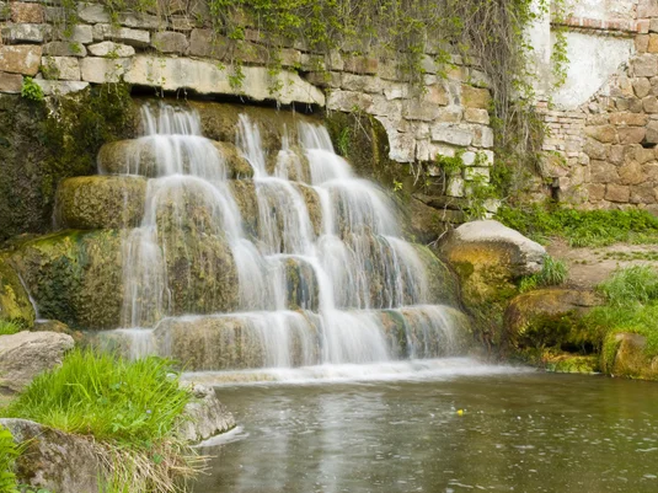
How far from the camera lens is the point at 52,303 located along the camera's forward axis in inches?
349

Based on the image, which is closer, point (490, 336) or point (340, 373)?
point (340, 373)

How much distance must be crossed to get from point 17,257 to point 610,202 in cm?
895

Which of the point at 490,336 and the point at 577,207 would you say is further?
the point at 577,207

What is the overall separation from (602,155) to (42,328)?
913 cm

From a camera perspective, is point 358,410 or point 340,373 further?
point 340,373

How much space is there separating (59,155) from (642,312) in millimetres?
6204

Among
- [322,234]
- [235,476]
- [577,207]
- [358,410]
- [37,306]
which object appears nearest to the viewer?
[235,476]

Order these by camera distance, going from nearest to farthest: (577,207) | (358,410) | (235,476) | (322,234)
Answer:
1. (235,476)
2. (358,410)
3. (322,234)
4. (577,207)

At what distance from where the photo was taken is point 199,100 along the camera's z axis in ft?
37.0

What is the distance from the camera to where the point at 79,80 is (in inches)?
407

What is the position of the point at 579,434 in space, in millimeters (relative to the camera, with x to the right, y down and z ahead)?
(1674, 1255, 6464)

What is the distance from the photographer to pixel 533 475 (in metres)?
5.35

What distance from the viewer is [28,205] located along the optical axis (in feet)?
32.4

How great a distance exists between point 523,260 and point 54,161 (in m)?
5.30

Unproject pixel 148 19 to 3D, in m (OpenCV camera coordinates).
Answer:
(-2.01, -2.53, 10.71)

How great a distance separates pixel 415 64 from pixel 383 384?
5480mm

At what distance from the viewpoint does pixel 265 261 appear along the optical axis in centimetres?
977

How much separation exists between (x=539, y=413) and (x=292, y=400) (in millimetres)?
1896

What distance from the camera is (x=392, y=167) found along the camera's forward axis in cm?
1249

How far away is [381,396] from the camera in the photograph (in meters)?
7.91

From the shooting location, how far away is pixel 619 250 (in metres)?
12.5

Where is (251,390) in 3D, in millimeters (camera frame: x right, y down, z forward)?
(-645, 1198, 8040)
